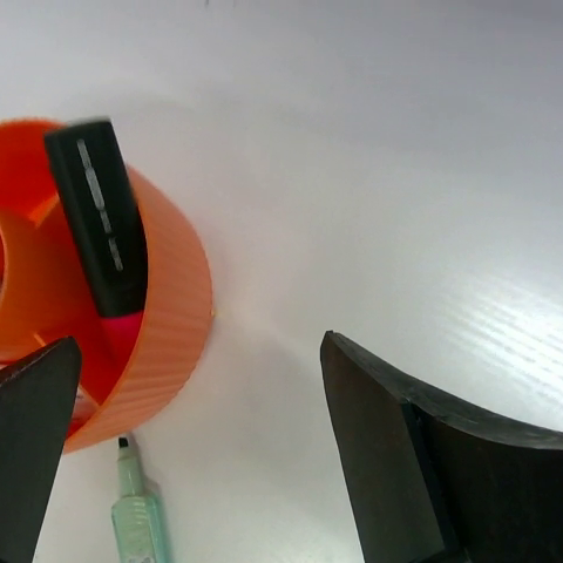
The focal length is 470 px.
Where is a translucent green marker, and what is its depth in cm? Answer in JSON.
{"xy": [136, 513], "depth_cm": 24.1}
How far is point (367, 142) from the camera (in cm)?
24.1
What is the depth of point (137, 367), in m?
0.17
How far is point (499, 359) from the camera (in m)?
0.21
